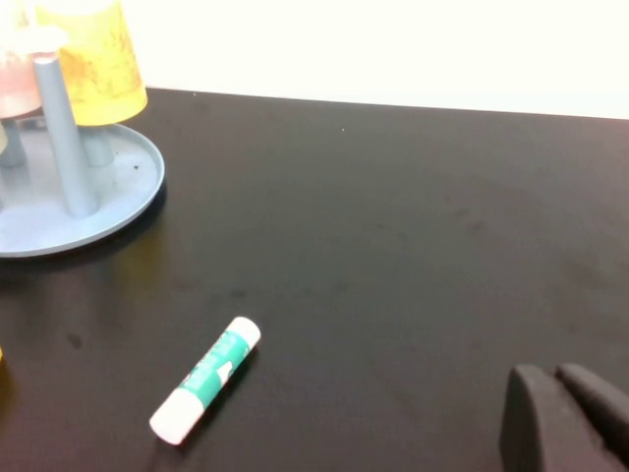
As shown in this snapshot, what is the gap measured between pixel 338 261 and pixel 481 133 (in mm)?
245

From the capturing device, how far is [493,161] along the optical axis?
21.96 inches

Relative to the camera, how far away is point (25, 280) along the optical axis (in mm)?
412

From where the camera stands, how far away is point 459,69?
0.61 m

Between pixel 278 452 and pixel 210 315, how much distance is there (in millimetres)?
111

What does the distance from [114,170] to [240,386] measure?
0.25 m

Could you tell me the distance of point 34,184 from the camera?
486mm

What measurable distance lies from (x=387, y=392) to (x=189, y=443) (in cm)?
11.9

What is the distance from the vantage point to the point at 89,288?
41.0 centimetres

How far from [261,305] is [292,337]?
0.04m

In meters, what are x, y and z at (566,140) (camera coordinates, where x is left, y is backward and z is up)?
(-0.257, -0.593, 0.101)

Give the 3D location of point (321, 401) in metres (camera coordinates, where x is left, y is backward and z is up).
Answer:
(-0.009, -0.350, -0.094)

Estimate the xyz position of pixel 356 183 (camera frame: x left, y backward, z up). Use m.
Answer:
(-0.043, -0.520, 0.052)

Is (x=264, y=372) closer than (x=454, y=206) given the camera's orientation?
Yes

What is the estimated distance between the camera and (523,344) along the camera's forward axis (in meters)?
0.39

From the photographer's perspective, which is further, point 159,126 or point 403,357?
point 159,126

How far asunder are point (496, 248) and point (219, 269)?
21.6 centimetres

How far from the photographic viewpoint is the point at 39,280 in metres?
0.41

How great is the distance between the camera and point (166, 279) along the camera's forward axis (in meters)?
0.42

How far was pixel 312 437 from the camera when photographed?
0.33 metres

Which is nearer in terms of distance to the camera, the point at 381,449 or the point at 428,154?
the point at 381,449
